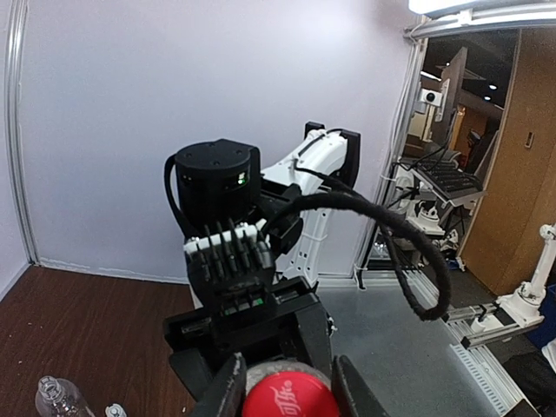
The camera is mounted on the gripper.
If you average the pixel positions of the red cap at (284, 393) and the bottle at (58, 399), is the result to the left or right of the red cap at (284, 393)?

left

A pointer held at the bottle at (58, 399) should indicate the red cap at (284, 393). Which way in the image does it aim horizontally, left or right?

right

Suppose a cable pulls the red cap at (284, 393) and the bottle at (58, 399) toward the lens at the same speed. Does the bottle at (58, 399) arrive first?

no

